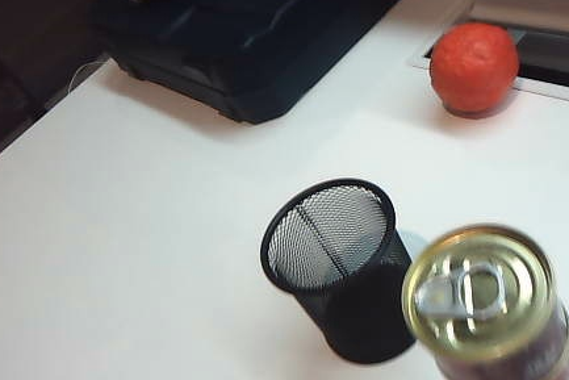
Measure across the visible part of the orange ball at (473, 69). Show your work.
Actual size ~ 7.5 cm
Edge pixels: (429, 69), (519, 69)
Apparent size = 519 - 429 = 90 px
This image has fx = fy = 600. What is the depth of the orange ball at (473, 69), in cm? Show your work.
Distance = focal length * actual size / apparent size = 600 * 7.5 / 90 = 50.0 cm
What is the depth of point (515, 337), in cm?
19.8
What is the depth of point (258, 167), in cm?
61.1
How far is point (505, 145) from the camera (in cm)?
49.9
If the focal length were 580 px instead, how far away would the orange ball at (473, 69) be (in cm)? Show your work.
Distance = focal length * actual size / apparent size = 580 * 7.5 / 90 = 48.3 cm
